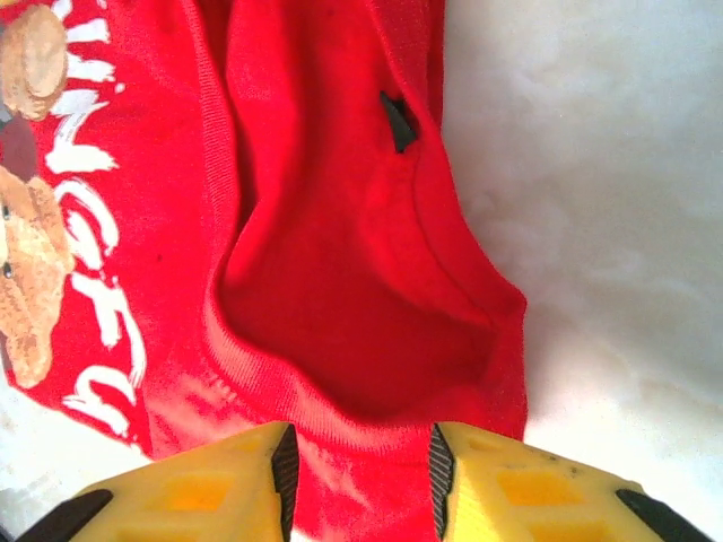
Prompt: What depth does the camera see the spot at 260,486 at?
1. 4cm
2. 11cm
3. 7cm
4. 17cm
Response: 3

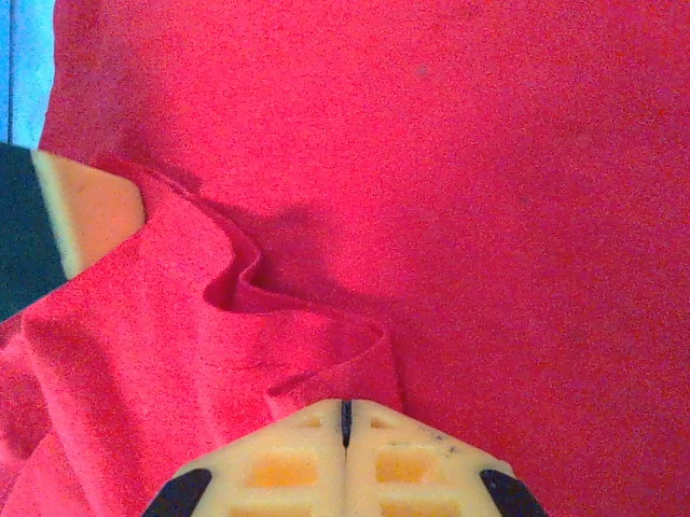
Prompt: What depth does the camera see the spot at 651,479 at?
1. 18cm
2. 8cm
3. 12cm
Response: 2

